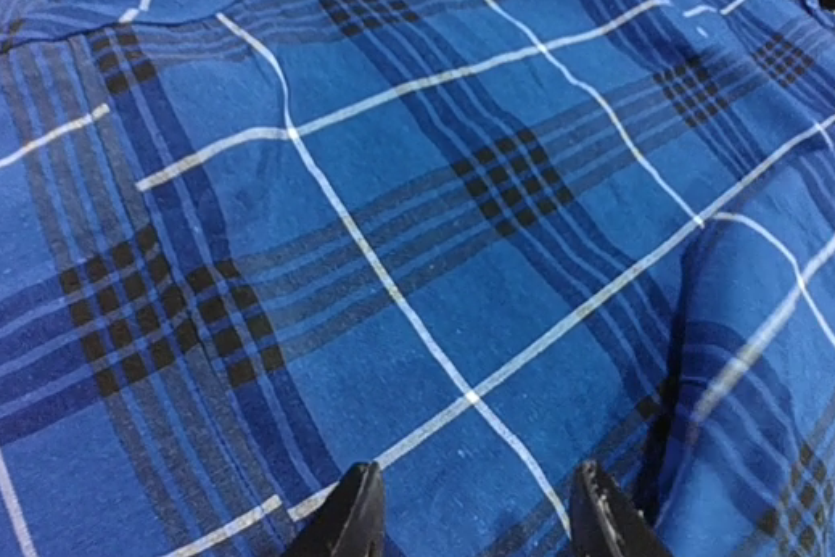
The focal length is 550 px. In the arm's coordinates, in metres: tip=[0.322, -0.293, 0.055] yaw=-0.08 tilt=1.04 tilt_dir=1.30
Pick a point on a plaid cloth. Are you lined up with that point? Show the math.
Plaid cloth: at (477, 195)
Where the gripper would land if lowered vertically: (423, 500)
Gap right in the picture ≈ 0.016 m
Gap up in the picture ≈ 0.102 m
Picture right, in the arm's axes = (cos(yaw), sin(yaw)) = (cos(-0.08), sin(-0.08)) = (0.997, -0.080)
Picture up, in the arm's axes = (-sin(yaw), cos(yaw)) = (0.080, 0.997)
Move = gap right × picture right + gap up × picture up = 0.016 × (0.997, -0.080) + 0.102 × (0.080, 0.997) = (0.024, 0.100) m
Goal = tip + move = (0.322, -0.293) + (0.024, 0.100) = (0.346, -0.193) m
Distance to move = √(0.024² + 0.100²) = 0.103 m
Lined up (within 0.02 m)? 0.103 ≥ 0.02, so no
